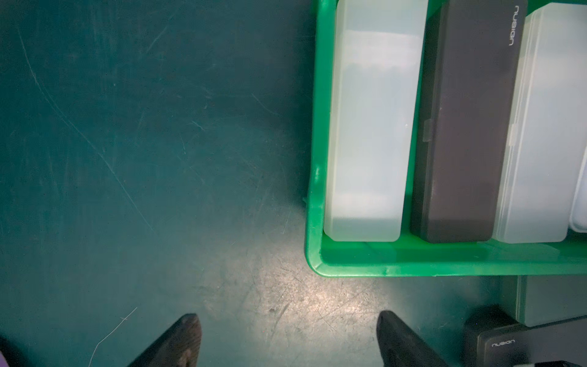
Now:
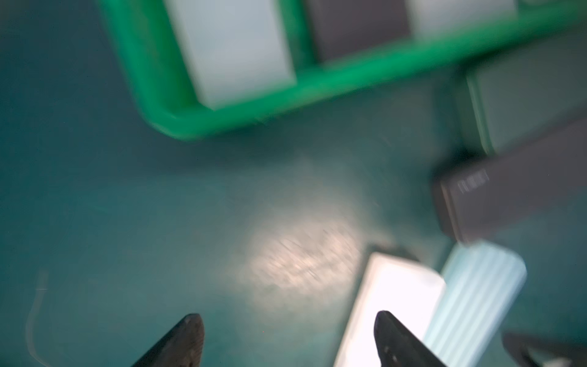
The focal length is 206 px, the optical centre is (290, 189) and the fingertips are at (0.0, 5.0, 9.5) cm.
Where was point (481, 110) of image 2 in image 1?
[523, 295]
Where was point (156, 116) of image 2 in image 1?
[311, 256]
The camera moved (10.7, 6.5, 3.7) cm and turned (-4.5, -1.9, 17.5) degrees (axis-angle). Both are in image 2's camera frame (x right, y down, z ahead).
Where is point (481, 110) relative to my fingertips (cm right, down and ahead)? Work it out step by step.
Match in image 1: (523, 295)
Lens distortion: small, but non-square pixels can throw off triangulation
Depth ~ 17.2 cm
Right of the camera ~ 16.0 cm
Down from the camera ~ -6.3 cm
Offset = (right, down, depth) - fingertips = (16.0, -6.3, 17.2) - (0.0, 5.0, 9.5) = (16.0, -11.3, 7.7) cm
Between the fingers? no
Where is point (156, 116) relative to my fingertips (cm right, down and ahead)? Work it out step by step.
Match in image 1: (311, 256)
Lens distortion: small
With the camera's turn undone = (311, 256) rotated by (4.5, 1.9, -17.5) degrees = (334, 229)
Parallax in x = 334 - 156 = 178 px
Pixels from centre = 334 - 290 = 44 px
Depth = (focal length * move right - pixels from centre * move ahead) / parallax = (206 * 10.7 - 44 * 3.7) / 178 = (2204.2 - 162.8) / 178 = 2041.4 / 178 = 11.5 cm
Right of the camera ~ -7.5 cm
Down from the camera ~ -3.9 cm
Offset = (right, down, depth) - fingertips = (-7.5, -3.9, 11.5) - (0.0, 5.0, 9.5) = (-7.5, -8.9, 2.0) cm
Between the fingers? no
